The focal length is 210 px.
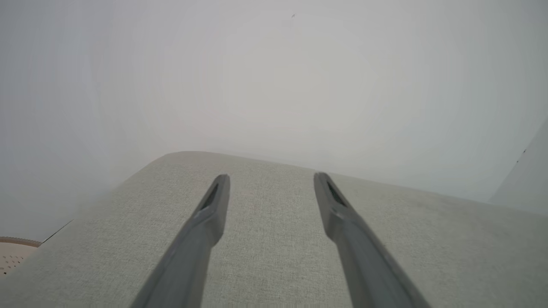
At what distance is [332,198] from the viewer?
3.23 inches

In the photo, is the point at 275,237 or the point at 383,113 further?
the point at 383,113

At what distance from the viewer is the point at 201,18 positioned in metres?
0.501

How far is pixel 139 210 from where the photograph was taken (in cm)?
30.2

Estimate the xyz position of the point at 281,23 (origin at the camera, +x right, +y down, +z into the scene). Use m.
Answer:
(0.016, -0.299, 0.502)

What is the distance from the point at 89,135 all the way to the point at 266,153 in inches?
22.06

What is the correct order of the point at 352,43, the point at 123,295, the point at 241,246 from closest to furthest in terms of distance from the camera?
the point at 123,295
the point at 241,246
the point at 352,43

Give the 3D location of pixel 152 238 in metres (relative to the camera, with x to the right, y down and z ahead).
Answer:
(-0.153, 0.115, 0.259)

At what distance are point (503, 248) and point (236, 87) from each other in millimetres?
614

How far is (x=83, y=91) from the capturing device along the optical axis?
0.589m

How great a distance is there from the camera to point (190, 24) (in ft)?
1.667

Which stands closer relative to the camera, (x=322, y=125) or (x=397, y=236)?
(x=397, y=236)

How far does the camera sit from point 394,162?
26.06 inches

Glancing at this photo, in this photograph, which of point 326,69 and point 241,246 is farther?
point 326,69

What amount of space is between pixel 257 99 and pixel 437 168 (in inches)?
24.02

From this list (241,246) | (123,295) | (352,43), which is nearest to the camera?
(123,295)

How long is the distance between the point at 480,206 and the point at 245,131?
559 mm

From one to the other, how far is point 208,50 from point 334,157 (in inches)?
18.56

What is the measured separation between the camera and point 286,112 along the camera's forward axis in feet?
1.988

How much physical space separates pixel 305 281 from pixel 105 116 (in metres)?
0.733

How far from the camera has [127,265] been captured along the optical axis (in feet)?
0.741

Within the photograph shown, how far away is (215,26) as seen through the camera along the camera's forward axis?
51.0 cm

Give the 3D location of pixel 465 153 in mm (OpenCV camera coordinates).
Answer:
(597, 20, 640)
